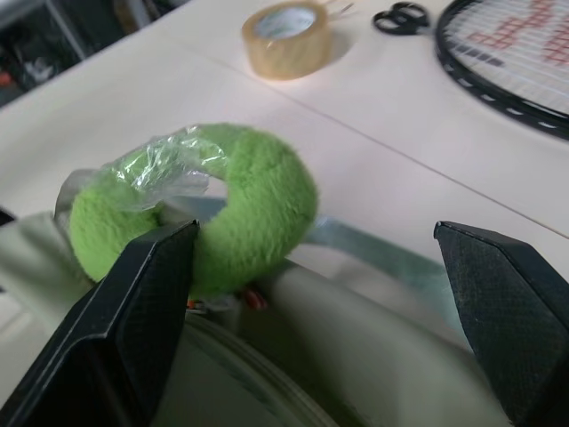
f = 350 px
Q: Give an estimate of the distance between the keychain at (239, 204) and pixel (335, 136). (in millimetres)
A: 256 millimetres
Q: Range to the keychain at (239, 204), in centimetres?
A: 10.3 centimetres
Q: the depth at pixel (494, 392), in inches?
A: 2.9 inches
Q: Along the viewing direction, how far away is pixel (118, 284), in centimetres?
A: 6.5 centimetres
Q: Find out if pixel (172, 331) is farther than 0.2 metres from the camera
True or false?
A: false
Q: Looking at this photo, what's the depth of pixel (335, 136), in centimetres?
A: 34.0 centimetres
